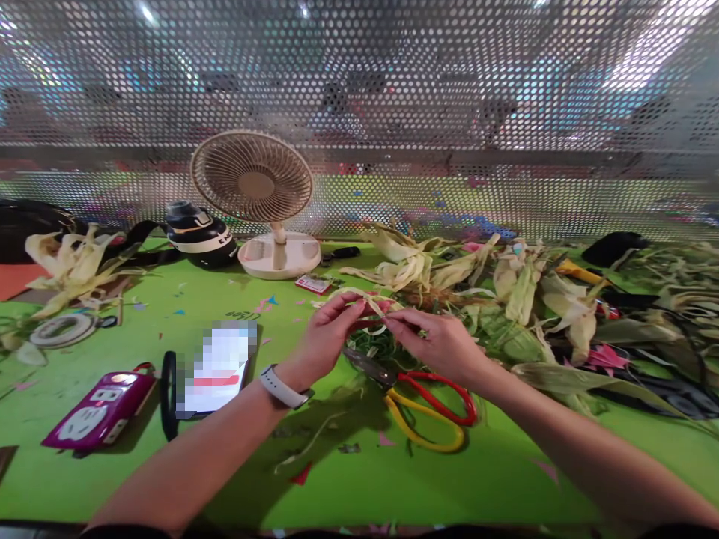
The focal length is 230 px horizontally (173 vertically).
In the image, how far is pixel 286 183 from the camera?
0.410 meters

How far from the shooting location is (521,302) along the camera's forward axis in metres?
0.434

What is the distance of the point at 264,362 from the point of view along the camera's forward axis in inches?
14.29

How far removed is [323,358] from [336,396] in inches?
4.85

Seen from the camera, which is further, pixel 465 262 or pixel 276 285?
pixel 465 262

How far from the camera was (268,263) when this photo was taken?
50.8cm

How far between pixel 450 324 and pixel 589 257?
2.085ft

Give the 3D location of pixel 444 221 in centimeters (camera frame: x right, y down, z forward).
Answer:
(24.7, -18.7, 70.7)

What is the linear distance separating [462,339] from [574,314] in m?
0.319

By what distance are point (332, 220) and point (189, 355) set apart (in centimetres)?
50.7

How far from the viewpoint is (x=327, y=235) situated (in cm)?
65.3

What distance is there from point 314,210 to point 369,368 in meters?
0.520

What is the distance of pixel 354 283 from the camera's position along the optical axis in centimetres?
51.6

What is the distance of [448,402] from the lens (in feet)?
1.059

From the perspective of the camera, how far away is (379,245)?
53.4 centimetres

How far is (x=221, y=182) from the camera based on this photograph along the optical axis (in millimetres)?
375

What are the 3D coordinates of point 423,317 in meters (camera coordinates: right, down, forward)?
(0.068, 0.068, 0.257)

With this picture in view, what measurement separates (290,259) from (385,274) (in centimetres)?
21.7

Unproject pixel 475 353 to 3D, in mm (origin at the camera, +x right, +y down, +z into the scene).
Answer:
(114, 111, 240)
